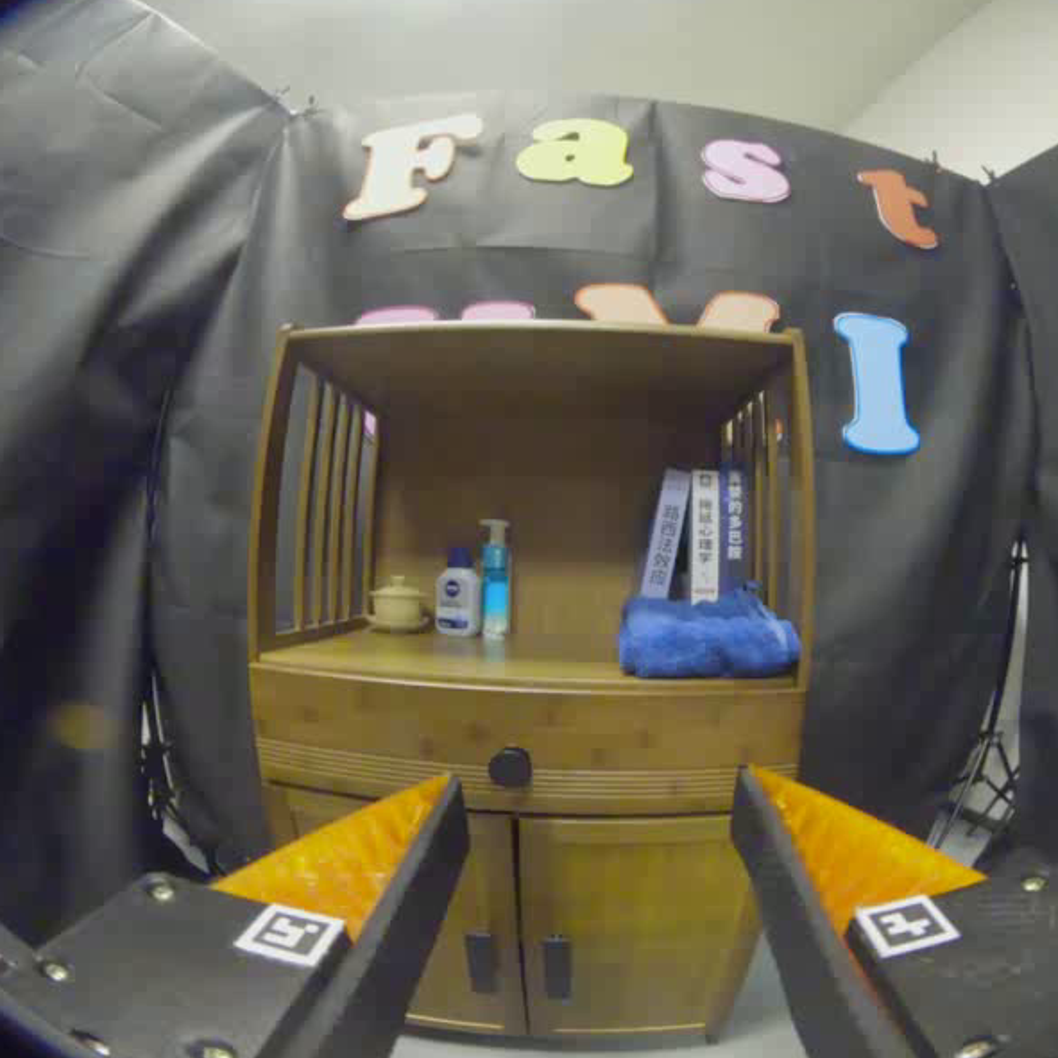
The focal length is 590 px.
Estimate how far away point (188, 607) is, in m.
0.776
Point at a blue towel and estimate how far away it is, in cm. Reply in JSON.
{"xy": [722, 638], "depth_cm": 52.0}
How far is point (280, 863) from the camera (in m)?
0.086
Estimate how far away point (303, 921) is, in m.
0.064
